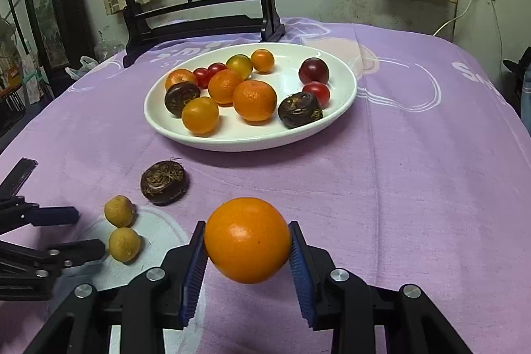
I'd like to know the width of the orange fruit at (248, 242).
Approx. 3.6 centimeters.
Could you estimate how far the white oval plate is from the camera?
Approx. 19.5 centimeters.
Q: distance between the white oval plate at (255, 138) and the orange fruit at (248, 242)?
Approx. 11.3 centimeters.
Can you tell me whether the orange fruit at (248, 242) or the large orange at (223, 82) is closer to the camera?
The orange fruit.
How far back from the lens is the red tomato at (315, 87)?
Approx. 25.0 centimeters.
